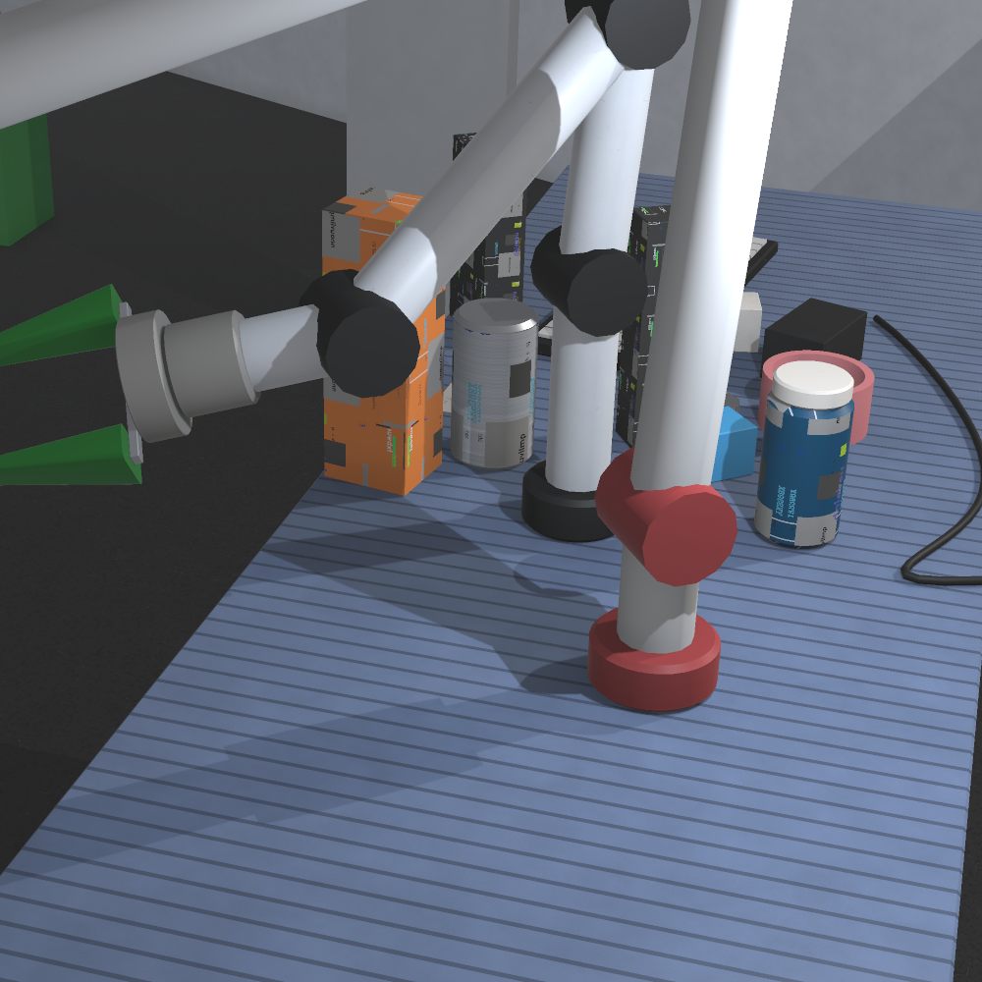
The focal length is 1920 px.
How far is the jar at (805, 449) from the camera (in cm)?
139.6
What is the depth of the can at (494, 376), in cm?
149.6
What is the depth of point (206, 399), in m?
1.199
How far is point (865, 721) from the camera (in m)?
1.211
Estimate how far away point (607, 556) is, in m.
1.390
